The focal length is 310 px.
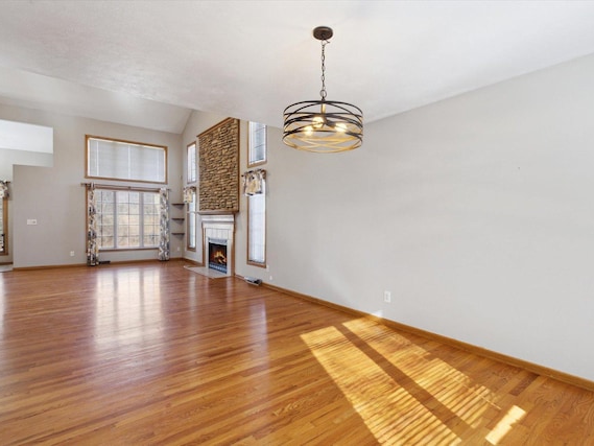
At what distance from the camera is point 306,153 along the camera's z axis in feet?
16.8

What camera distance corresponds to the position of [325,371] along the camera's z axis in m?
2.68

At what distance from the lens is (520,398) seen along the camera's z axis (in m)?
2.24

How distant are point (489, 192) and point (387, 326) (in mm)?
1959

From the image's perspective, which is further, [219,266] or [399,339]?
[219,266]

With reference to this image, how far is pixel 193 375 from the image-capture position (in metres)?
2.63

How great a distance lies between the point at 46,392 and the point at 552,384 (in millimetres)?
3922

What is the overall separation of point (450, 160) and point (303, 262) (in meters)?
2.84

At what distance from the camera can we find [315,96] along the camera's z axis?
3443 millimetres

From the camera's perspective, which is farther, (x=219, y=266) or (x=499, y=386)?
(x=219, y=266)

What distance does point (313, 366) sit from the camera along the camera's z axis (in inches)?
109

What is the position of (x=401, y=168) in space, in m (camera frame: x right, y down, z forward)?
(1.27, -0.66, 3.73)

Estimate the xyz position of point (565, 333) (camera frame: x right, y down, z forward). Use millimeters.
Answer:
(2226, 917, 2488)

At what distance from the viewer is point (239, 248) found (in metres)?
6.93

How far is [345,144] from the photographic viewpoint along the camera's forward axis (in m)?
4.34

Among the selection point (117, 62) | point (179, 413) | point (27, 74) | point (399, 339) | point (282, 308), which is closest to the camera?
point (179, 413)

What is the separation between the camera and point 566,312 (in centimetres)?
248

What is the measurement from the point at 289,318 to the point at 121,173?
7574 mm

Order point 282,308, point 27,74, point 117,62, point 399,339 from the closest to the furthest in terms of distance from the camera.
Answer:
point 117,62 < point 399,339 < point 282,308 < point 27,74

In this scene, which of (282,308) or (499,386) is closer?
(499,386)

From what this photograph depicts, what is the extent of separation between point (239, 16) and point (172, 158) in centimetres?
874

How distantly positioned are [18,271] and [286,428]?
884 cm

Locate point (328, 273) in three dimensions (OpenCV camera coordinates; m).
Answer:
(0.49, 0.77, 4.78)
